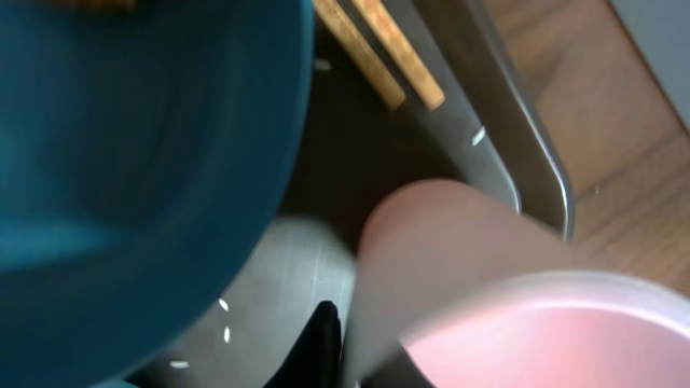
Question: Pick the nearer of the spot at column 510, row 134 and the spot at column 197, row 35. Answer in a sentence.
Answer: In this photo, of the spot at column 510, row 134 and the spot at column 197, row 35, the one closer to the camera is the spot at column 197, row 35.

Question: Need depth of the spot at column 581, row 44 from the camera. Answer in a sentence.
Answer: In camera coordinates, the spot at column 581, row 44 has a depth of 14 cm.

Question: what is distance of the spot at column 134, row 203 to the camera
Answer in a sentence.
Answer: The estimated depth of the spot at column 134, row 203 from the camera is 13 cm.

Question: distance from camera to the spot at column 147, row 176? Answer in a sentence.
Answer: The z-distance from the camera to the spot at column 147, row 176 is 12 cm.

